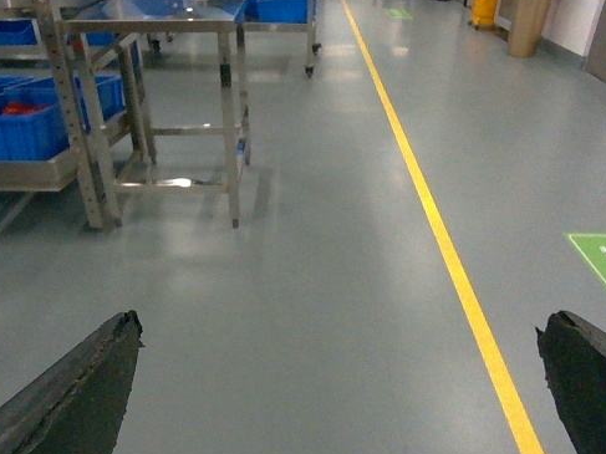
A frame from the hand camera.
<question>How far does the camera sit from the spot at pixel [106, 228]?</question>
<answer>Looks like 195.0 centimeters.</answer>
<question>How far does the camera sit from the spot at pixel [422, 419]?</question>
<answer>Looks like 124.2 centimeters.</answer>
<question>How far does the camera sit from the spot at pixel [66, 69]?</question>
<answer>Looks like 156.5 centimeters.</answer>
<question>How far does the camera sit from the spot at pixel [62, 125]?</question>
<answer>Looks like 176.1 centimeters.</answer>
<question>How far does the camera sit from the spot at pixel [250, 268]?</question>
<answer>Looks like 174.7 centimeters.</answer>
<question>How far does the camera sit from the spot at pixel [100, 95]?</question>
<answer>Looks like 219.5 centimeters.</answer>
